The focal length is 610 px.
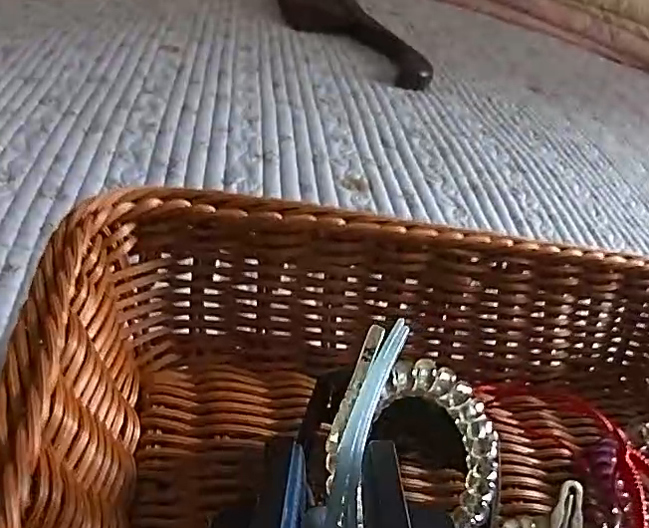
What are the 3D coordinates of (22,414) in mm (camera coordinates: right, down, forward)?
(-68, 33, 124)

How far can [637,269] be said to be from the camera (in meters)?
0.244

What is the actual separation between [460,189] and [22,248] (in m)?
0.275

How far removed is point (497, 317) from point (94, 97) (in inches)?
11.98

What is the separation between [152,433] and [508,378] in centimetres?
14.6

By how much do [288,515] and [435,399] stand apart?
7.2 centimetres

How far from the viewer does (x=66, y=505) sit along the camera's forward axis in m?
0.129

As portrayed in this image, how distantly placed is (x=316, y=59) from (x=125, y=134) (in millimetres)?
247

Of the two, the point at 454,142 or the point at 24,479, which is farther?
the point at 454,142

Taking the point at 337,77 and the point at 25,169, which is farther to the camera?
the point at 337,77

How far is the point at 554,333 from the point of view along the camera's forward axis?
246 millimetres

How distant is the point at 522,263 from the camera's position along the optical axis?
9.13 inches

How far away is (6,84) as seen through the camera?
38.2cm

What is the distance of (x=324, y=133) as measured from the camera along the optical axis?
1.377ft

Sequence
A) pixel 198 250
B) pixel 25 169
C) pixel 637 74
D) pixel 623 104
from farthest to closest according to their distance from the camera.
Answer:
1. pixel 637 74
2. pixel 623 104
3. pixel 25 169
4. pixel 198 250

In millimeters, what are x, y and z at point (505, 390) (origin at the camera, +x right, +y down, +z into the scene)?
(75, 52, 244)

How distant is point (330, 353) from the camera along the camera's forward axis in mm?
232

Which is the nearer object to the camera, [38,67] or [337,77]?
[38,67]

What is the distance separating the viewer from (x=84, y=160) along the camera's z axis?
325mm

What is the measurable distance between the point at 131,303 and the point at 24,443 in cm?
8.7

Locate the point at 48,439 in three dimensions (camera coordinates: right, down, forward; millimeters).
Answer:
(-64, 40, 128)

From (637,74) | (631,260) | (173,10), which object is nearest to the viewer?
(631,260)

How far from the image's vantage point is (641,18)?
40.73 inches
